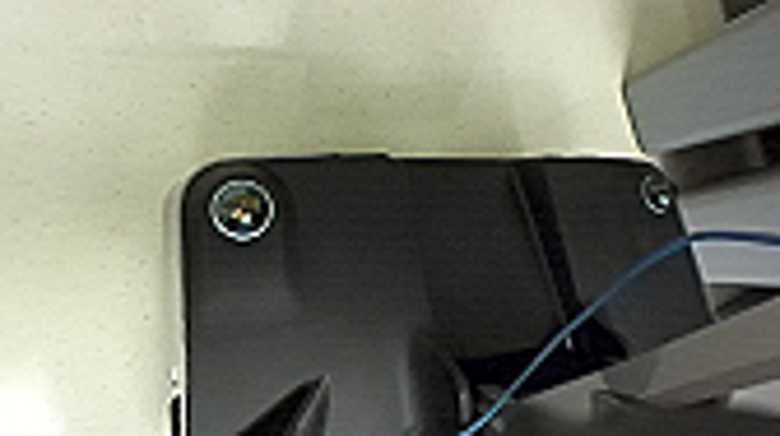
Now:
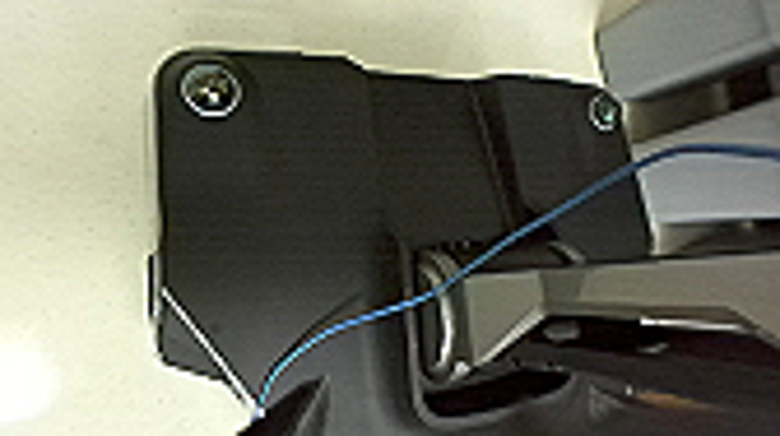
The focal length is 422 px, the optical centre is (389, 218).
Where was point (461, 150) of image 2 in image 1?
[507, 242]
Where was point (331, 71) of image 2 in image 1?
[371, 171]
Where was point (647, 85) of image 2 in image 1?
[680, 140]
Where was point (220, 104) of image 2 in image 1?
[252, 224]
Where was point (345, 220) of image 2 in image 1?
[392, 347]
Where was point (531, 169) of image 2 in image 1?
[586, 263]
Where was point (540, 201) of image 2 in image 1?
[598, 300]
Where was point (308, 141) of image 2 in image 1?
[348, 255]
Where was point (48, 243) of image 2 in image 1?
[57, 346]
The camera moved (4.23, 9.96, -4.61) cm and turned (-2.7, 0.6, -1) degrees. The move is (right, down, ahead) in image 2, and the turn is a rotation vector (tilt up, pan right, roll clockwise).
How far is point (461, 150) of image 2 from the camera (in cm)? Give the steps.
In image 1: (507, 242)
Lens distortion: small
Corrected for the turn = (507, 242) rotated by (2.7, -0.6, 1) degrees = (502, 224)
Disparity in y = 224 - 150 = 74 px
Pixels from centre = 224 - 218 = 6 px
Depth = (focal length * move down - pixels from centre * move ahead) / disparity = (422 * 9.96 - 6 * (-4.61)) / 74 = (4203.12 - (-27.66)) / 74 = 4230.78 / 74 = 57.2 cm
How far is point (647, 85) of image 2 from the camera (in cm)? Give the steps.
In image 1: (680, 140)
Lens distortion: small
Corrected for the turn = (680, 140) rotated by (2.7, -0.6, 1) degrees = (678, 125)
Disparity in y = 125 - 85 = 40 px
Pixels from centre = 125 - 218 = -93 px
Depth = (focal length * move down - pixels from centre * move ahead) / disparity = (422 * 9.96 - (-93) * (-4.61)) / 40 = (4203.12 - 428.73) / 40 = 3774.39 / 40 = 94.4 cm
